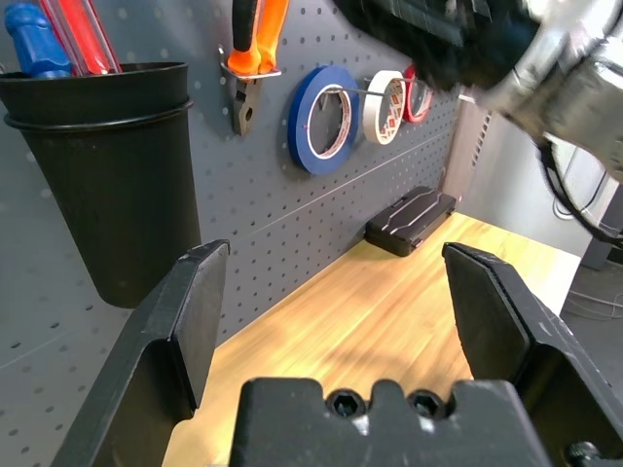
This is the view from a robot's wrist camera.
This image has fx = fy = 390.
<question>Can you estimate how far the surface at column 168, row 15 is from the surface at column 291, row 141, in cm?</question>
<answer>Just about 16.4 cm.</answer>
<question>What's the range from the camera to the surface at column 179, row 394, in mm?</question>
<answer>I'd estimate 88 mm.</answer>
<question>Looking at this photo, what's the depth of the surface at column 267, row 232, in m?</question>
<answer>About 0.425 m from the camera.</answer>
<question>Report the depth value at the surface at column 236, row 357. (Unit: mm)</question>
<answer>The surface at column 236, row 357 sits about 419 mm away.</answer>
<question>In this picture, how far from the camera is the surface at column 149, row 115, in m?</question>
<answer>0.164 m, roughly.</answer>
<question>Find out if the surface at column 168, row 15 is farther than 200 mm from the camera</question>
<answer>Yep.</answer>
